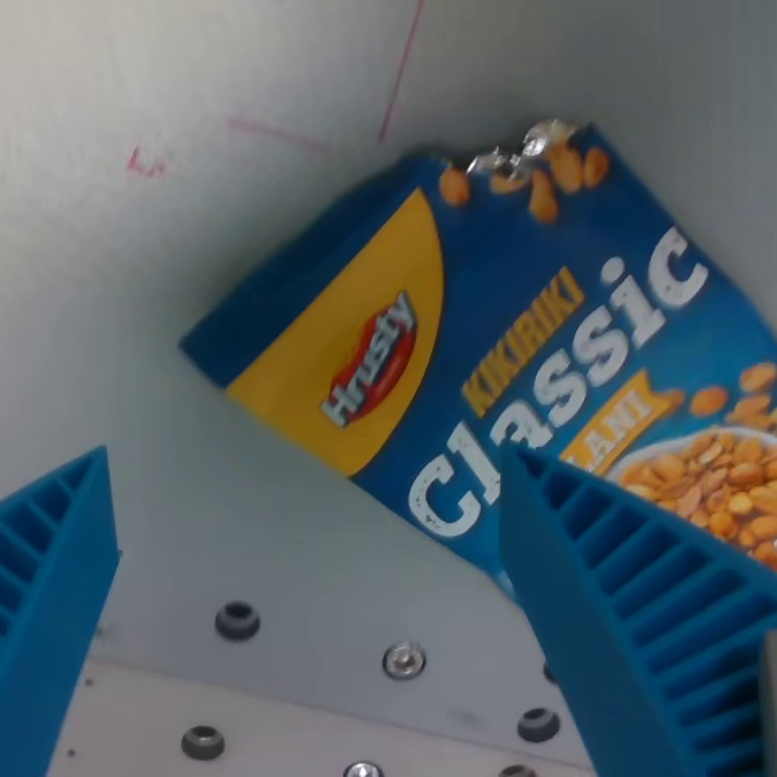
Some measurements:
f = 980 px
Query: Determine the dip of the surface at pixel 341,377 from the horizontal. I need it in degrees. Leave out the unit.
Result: 3
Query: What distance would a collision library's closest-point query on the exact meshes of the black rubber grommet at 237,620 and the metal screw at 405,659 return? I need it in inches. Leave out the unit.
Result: 2.1
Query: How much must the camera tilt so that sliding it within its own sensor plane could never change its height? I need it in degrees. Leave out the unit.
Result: 22
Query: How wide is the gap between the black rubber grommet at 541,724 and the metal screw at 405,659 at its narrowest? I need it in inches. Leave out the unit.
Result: 2.0
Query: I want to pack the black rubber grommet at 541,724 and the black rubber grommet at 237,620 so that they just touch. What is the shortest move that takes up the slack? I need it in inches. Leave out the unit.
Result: 4.7
